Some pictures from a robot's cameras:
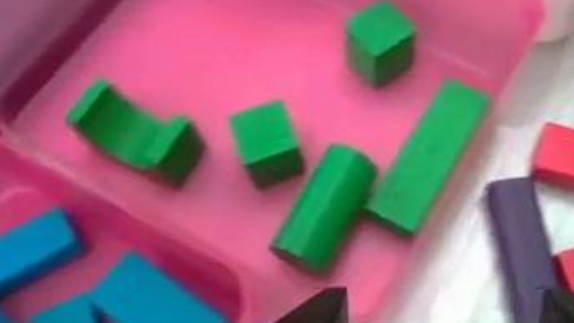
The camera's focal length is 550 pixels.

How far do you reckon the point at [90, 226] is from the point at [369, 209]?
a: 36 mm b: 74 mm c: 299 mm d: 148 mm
d
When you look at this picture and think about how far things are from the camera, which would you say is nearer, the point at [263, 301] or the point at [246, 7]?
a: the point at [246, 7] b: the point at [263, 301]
b
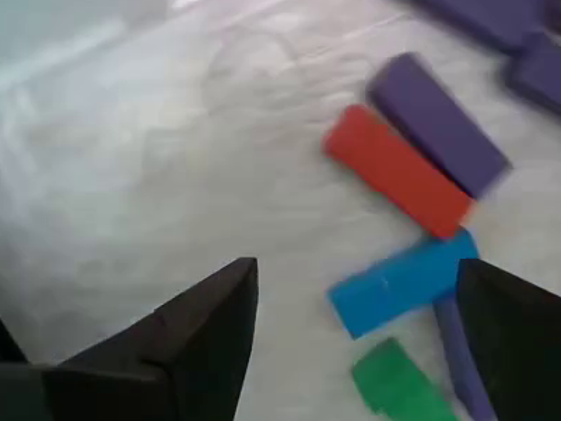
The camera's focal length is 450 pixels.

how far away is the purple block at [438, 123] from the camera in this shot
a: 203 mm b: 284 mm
a
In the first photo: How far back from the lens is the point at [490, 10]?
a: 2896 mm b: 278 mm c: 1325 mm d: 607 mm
b
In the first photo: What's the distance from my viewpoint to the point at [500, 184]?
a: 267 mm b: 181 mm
a
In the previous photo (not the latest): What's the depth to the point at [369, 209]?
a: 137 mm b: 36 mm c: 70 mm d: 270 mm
d
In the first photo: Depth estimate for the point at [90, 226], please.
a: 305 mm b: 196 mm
a
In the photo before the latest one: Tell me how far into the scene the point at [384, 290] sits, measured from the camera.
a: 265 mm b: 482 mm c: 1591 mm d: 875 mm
a
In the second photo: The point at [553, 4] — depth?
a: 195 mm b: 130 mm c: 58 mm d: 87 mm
a
